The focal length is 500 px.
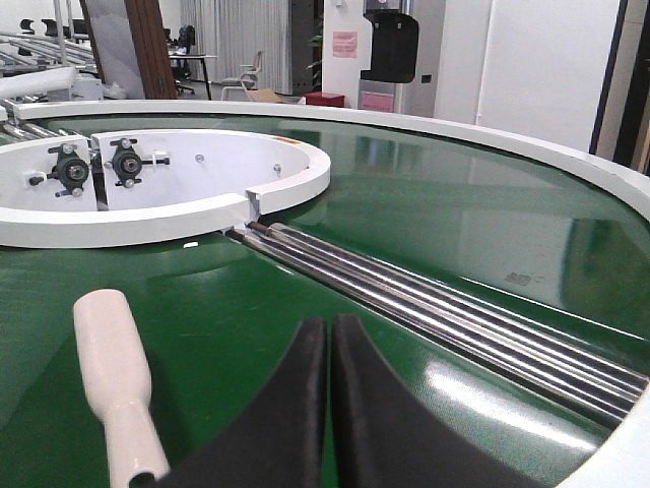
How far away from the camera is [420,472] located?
0.217ft

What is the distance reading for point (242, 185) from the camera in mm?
1130

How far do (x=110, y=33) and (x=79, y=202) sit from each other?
133.8 cm

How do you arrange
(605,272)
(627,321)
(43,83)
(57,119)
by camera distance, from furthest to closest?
(43,83), (57,119), (605,272), (627,321)

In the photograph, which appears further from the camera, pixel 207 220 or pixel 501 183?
pixel 501 183

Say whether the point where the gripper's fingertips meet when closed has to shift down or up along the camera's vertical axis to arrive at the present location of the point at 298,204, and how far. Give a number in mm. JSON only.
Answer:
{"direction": "up", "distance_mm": 63}

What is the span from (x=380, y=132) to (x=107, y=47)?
4.546 ft

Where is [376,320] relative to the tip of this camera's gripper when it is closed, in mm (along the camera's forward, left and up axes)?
(360, -49, -62)

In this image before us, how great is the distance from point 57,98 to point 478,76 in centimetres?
279.1

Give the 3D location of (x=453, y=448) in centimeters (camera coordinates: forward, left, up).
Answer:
(7.3, -1.9, -3.2)

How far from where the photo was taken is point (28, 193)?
3.063 ft

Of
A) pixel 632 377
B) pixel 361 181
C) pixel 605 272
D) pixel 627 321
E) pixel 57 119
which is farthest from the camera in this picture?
pixel 57 119

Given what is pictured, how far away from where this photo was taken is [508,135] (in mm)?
1272

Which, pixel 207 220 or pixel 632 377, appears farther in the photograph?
pixel 207 220

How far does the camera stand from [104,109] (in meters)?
1.564

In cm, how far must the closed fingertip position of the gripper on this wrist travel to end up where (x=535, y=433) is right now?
28.2

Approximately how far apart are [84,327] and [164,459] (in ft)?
0.456

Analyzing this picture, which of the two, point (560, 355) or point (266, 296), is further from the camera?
point (266, 296)

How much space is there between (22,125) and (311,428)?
4.988ft

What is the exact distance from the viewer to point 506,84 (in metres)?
3.500

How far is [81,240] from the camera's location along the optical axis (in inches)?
23.40

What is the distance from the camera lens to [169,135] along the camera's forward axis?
1133mm

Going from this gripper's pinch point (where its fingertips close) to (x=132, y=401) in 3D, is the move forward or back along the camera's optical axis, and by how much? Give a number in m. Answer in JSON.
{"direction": "forward", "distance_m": 0.176}

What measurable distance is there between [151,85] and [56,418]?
1.871 m

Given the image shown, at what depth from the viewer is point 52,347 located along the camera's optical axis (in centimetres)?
42.5

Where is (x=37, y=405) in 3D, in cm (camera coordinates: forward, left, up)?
(35.2, 20.1, -12.6)

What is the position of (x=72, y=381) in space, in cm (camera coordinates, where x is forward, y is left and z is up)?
(38.5, 19.2, -12.0)
